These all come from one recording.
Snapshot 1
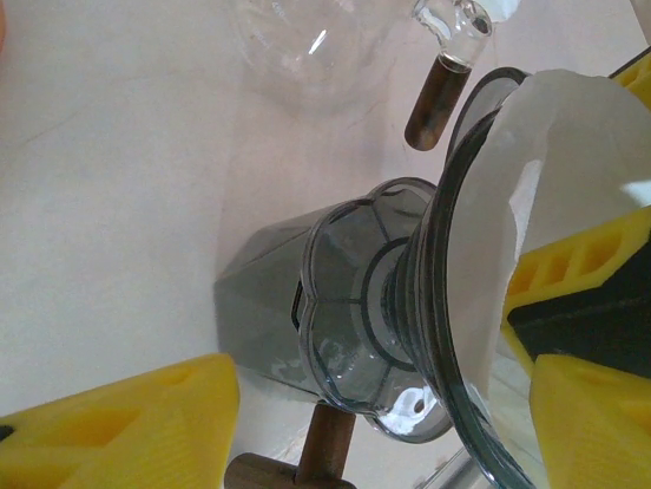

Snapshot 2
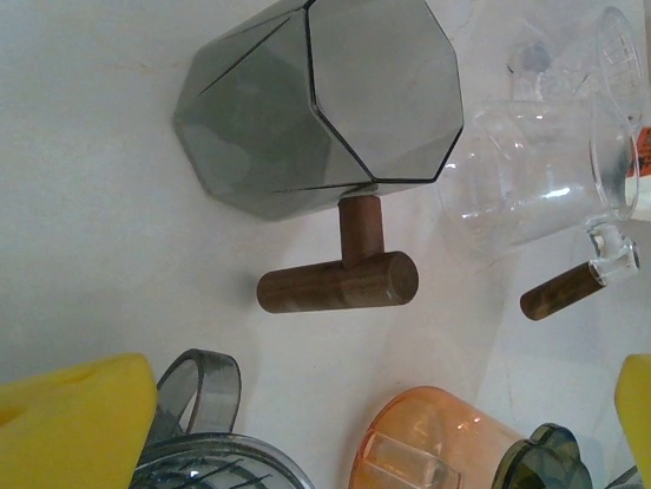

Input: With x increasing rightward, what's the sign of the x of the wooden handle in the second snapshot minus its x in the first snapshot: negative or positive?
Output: positive
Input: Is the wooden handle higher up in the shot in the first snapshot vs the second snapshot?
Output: yes
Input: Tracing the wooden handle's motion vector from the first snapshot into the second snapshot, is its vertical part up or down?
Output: down
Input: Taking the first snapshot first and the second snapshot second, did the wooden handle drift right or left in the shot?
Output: right
